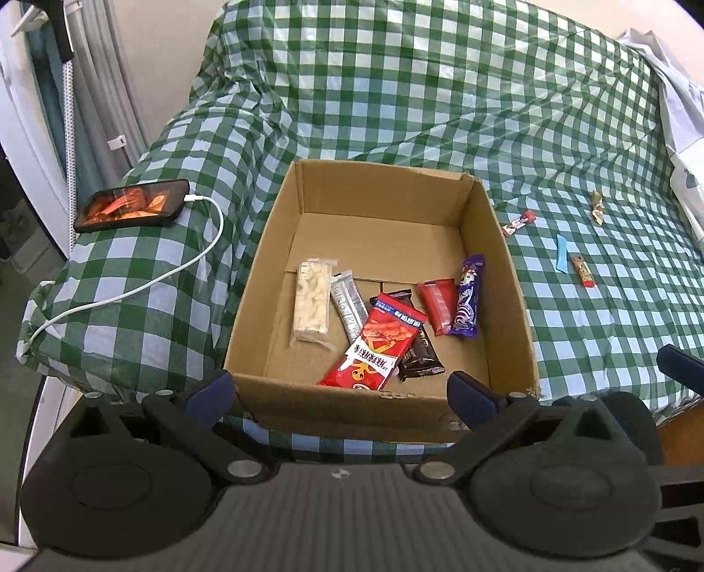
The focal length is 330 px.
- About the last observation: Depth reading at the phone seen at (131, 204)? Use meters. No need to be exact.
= 0.34
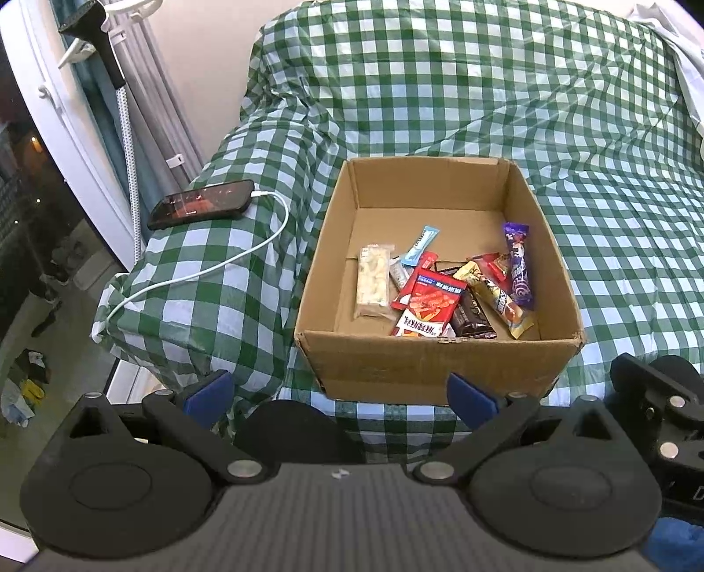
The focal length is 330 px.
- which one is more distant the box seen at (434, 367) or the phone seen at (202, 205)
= phone
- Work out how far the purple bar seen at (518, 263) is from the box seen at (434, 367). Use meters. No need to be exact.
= 0.20
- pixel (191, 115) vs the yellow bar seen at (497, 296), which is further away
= pixel (191, 115)
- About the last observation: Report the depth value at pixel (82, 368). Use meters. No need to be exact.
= 0.89
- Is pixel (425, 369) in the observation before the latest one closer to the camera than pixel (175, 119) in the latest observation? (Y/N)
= Y
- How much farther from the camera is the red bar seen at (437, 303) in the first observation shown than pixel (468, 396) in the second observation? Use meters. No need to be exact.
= 0.30
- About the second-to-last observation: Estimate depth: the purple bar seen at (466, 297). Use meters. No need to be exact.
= 0.39
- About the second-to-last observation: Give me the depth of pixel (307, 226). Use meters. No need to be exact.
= 0.51
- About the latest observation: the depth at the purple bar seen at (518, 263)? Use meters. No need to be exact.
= 0.39
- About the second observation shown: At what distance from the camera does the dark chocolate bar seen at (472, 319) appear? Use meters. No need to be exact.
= 0.38
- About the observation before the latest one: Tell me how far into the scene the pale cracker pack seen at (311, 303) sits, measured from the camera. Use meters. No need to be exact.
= 0.39
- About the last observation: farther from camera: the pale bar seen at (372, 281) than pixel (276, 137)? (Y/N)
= N
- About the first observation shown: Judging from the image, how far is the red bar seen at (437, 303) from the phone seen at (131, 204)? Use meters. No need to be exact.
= 0.41
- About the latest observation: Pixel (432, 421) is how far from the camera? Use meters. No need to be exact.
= 0.37
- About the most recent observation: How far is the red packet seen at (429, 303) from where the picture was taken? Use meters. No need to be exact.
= 0.40
